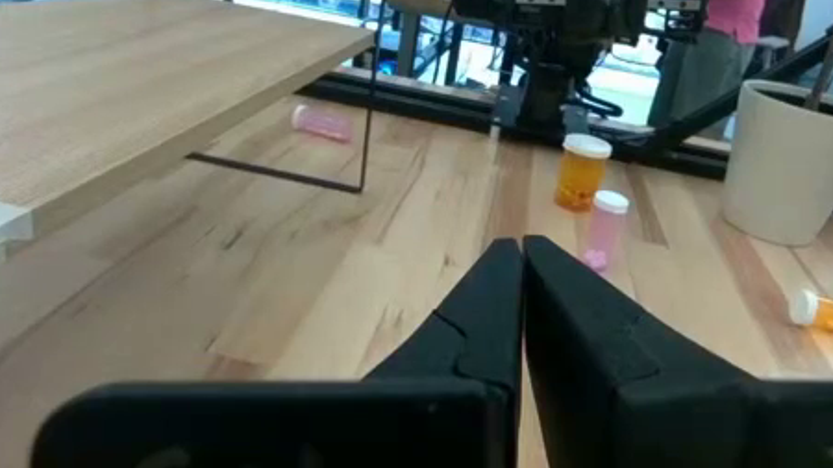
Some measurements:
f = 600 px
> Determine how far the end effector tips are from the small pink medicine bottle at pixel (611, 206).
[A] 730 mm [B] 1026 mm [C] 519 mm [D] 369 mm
D
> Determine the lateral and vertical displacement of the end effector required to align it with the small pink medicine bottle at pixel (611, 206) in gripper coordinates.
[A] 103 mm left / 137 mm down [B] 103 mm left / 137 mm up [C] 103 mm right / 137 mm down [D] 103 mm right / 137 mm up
C
